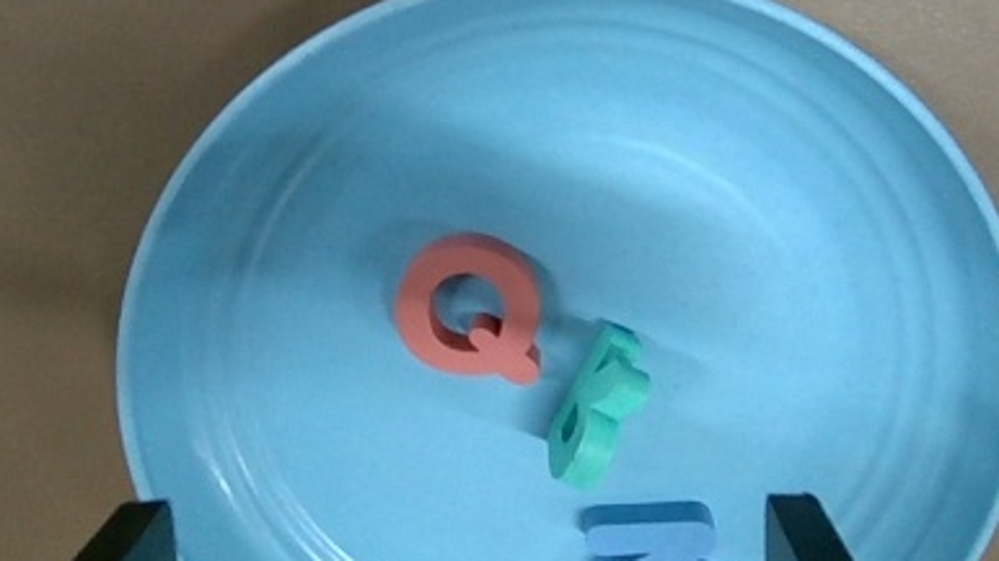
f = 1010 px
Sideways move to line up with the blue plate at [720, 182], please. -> Right 5.2 cm.
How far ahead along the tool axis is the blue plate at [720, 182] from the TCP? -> Roughly 6.3 cm.
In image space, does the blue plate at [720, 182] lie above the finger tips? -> Yes.
